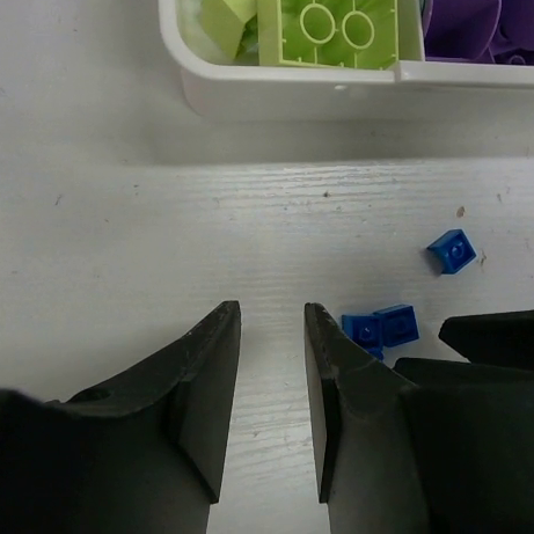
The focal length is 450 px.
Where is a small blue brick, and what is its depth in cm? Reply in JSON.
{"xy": [400, 320], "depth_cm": 20.5}
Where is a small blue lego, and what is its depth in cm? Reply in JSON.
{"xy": [453, 249], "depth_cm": 21.0}
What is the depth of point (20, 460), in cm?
3.7
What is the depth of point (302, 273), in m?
0.20
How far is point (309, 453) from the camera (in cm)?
20.0
